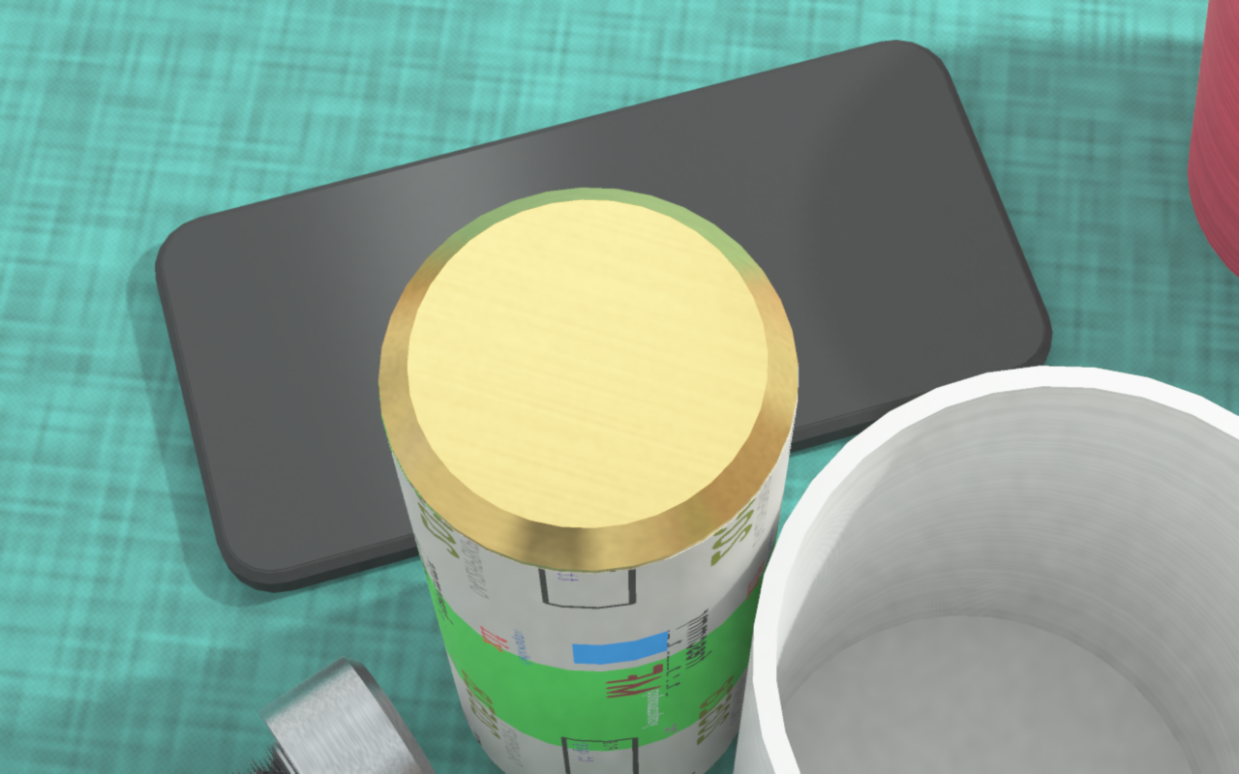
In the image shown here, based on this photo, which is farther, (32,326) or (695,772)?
(32,326)

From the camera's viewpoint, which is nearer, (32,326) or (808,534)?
(808,534)

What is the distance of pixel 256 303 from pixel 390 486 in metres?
0.046

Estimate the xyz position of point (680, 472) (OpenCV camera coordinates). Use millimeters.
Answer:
(7, 10, 274)

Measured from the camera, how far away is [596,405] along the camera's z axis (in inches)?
10.94

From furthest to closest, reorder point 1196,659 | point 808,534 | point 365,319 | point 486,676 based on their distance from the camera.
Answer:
point 365,319
point 1196,659
point 486,676
point 808,534

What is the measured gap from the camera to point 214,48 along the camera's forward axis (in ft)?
1.498

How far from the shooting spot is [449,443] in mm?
276

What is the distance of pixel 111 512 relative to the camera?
416 millimetres

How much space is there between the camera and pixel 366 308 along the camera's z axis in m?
0.424

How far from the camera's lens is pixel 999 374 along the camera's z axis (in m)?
0.310

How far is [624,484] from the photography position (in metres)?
0.274

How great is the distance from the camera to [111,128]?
449 millimetres

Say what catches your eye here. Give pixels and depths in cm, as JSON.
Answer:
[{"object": "can", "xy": [593, 474], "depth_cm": 27.4}]

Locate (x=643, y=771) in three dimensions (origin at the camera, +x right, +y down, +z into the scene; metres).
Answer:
(0.004, 0.063, 0.367)

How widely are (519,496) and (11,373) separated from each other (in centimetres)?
18.7

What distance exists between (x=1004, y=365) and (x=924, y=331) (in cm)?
1.6

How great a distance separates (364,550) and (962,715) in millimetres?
110
